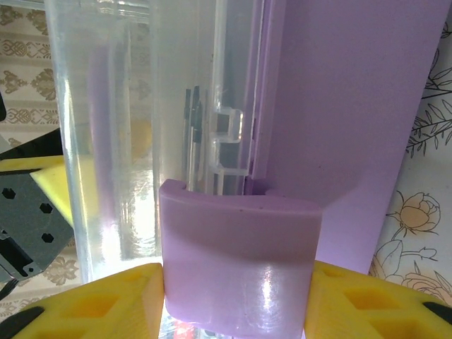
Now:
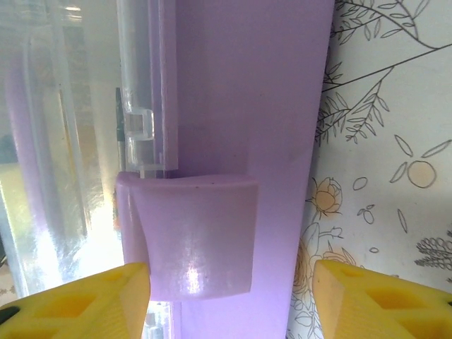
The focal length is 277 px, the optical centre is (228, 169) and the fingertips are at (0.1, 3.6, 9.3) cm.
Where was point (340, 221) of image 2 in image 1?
[434, 242]
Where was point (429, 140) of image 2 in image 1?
out of view
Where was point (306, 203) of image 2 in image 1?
[386, 218]
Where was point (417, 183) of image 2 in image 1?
out of view
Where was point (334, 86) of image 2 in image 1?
[440, 93]
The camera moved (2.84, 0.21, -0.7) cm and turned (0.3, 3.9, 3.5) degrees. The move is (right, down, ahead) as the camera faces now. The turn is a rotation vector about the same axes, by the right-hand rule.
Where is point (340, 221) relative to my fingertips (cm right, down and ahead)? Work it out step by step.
Match in image 1: (434, 242)
Lens distortion: small
Corrected for the turn = (434, 242) rotated by (-0.3, -3.9, -3.5) degrees = (410, 229)
Parallax in x = 410 - 340 = 70 px
Pixels from centre = 410 - 228 = 182 px
Depth = (focal length * move right - pixels from centre * move ahead) / parallax = (277 * 2.84 - 182 * (-0.7)) / 70 = (786.68 - (-127.4)) / 70 = 914.08 / 70 = 13.1 cm
Right of the camera = (x - centre x) * depth / focal length = (340 - 228) * 13.1 / 277 = 5.3 cm
Down from the camera = (y - centre y) * depth / focal length = (221 - 169) * 13.1 / 277 = 2.5 cm
From the fingertips = (right, down, depth) - fingertips = (5.3, 2.5, 13.1) - (0.1, 3.6, 9.3) = (5.2, -1.1, 3.8) cm
Between the fingers? no
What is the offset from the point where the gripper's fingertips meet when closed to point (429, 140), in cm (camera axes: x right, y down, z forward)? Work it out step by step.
Match in image 1: out of view, so can't triangulate
Depth by eye ≈ 8.8 cm
Right of the camera = (x - centre x) * depth / focal length = (429 - 228) * 8.8 / 277 = 6.4 cm
Down from the camera = (y - centre y) * depth / focal length = (140 - 169) * 8.8 / 277 = -0.9 cm
From the fingertips = (right, down, depth) - fingertips = (6.4, -0.9, 8.8) - (0.1, 3.6, 9.3) = (6.3, -4.5, -0.5) cm
Between the fingers? no
